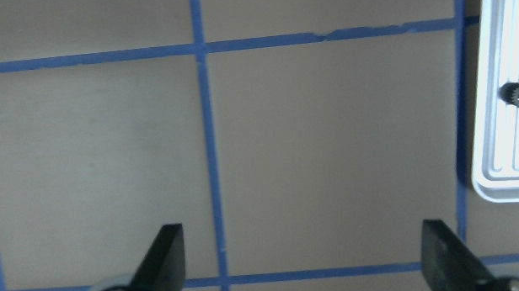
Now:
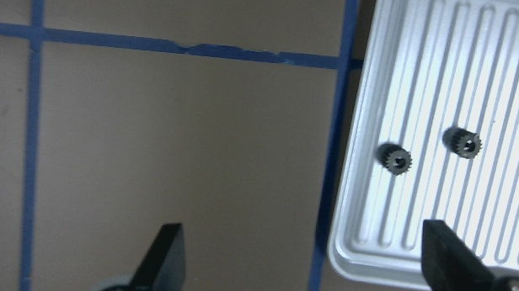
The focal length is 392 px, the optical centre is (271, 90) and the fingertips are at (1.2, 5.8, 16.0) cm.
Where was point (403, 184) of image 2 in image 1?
out of view
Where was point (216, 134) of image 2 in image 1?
[359, 104]
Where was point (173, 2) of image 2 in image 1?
out of view
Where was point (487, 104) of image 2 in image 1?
out of view
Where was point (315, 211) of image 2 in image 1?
[453, 152]
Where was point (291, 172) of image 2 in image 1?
[428, 124]
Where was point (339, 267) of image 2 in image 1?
[484, 195]
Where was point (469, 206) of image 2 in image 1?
out of view
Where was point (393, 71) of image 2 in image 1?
[503, 20]
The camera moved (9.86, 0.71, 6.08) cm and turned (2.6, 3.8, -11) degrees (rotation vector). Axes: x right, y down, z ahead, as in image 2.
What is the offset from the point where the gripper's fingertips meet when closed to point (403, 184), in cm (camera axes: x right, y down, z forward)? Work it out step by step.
In image 1: out of view, so can't triangulate
Depth by eye ≈ 32.4 cm
Right of the camera = (x - centre x) · depth / focal length = (403 - 271) · 32.4 / 392 = 10.9 cm
Down from the camera = (y - centre y) · depth / focal length = (184 - 90) · 32.4 / 392 = 7.8 cm
From the fingertips = (right, down, depth) - fingertips = (10.9, 7.8, 32.4) - (1.2, 5.8, 16.0) = (9.7, 2.0, 16.4) cm
Would the fingertips close on that exact spot? no
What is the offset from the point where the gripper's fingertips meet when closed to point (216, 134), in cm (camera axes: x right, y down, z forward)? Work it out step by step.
In image 1: (359, 104)
Lens distortion: small
Corrected for the turn = (359, 104) rotated by (-2.6, -3.8, 11) degrees = (327, 135)
Shift in x = 327 - 216 = 111 px
Pixels from centre = 327 - 271 = 56 px
Depth = (focal length · move right - pixels from centre · move ahead) / shift = (392 · 9.86 - 56 · 6.08) / 111 = (3865.12 - 340.48) / 111 = 3524.64 / 111 = 31.8 cm
Right of the camera = (x - centre x) · depth / focal length = (216 - 271) · 31.8 / 392 = -4.5 cm
Down from the camera = (y - centre y) · depth / focal length = (134 - 90) · 31.8 / 392 = 3.6 cm
From the fingertips = (right, down, depth) - fingertips = (-4.5, 3.6, 31.8) - (1.2, 5.8, 16.0) = (-5.7, -2.2, 15.8) cm
Would the fingertips close on that exact spot? no
